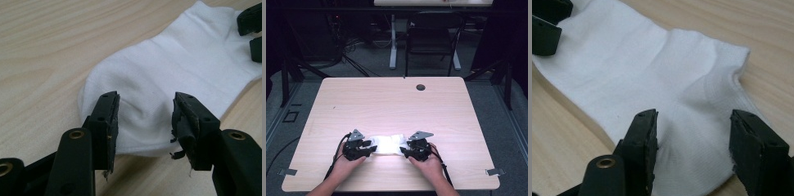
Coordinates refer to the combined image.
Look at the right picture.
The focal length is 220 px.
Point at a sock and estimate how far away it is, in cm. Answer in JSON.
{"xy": [663, 94], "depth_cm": 11.8}
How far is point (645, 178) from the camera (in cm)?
7.0
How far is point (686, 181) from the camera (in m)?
0.09
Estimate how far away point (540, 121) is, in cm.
13.9
